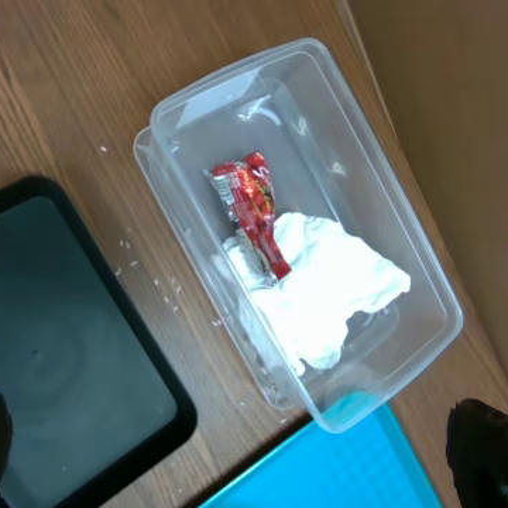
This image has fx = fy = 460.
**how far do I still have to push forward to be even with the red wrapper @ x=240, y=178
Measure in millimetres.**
381 mm

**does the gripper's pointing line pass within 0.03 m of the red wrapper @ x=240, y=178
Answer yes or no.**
no

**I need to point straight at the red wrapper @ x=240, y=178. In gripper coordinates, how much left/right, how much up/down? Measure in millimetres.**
8 mm right, 62 mm down

